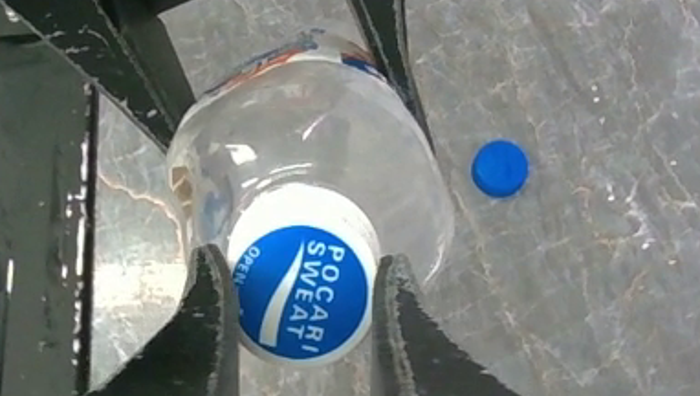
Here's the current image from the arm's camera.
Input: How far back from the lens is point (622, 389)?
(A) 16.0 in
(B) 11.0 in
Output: A
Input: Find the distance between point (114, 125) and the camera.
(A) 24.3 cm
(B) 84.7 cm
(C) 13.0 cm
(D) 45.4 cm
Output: D
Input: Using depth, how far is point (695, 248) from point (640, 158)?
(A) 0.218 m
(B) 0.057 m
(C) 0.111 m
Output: B
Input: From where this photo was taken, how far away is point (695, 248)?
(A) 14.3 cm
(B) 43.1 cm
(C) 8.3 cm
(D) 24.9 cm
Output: B
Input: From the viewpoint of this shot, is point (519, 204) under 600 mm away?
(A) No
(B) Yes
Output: B
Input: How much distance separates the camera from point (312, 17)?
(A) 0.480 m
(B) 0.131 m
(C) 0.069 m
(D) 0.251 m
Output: A
